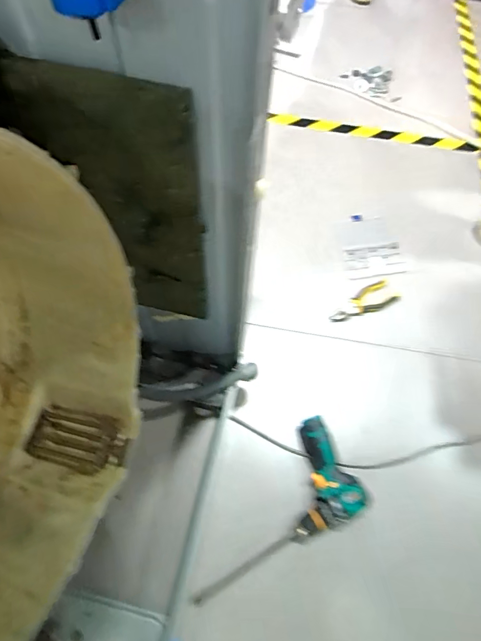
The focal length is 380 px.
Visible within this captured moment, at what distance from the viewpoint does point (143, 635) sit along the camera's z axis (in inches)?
25.34

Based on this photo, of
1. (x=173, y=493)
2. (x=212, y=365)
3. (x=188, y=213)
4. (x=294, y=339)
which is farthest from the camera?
(x=294, y=339)

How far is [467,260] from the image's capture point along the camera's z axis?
1086 mm

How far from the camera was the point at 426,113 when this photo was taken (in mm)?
1419

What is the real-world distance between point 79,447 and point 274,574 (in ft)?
1.501

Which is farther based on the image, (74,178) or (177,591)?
(177,591)

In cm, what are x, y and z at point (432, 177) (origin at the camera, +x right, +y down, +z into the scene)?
(63.3, -47.2, 126.5)

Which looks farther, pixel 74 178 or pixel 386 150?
pixel 386 150

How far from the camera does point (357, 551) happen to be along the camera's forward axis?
755 mm

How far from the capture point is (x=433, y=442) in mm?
863

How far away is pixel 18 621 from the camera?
1.484ft

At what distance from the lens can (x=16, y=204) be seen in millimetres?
466

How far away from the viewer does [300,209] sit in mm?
1195

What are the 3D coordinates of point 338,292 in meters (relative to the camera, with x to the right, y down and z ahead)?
(0.271, -0.078, 1.059)

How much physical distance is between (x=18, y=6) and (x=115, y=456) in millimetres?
561

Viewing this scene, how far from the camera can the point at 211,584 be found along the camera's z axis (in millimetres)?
735

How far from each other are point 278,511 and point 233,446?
6.21 inches

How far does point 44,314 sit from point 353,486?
2.131 feet

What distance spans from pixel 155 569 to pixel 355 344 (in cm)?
65.2

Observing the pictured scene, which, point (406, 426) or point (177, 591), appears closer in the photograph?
point (177, 591)

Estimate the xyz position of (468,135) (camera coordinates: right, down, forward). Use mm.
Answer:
(783, -635, 1316)

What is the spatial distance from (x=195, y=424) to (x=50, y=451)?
30.5cm

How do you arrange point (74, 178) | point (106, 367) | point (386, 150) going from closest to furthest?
point (74, 178)
point (106, 367)
point (386, 150)
